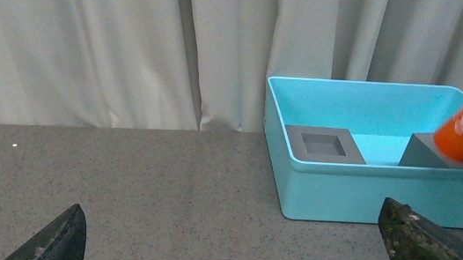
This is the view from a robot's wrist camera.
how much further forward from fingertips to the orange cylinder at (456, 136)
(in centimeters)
23.5
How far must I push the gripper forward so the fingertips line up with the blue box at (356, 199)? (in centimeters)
26.3
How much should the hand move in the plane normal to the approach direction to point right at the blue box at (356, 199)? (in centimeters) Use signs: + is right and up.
(19.0, -20.3)
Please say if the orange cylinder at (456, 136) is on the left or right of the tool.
right
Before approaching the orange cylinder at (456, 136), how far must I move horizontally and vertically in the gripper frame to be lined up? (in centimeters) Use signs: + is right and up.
(25.8, -10.0)
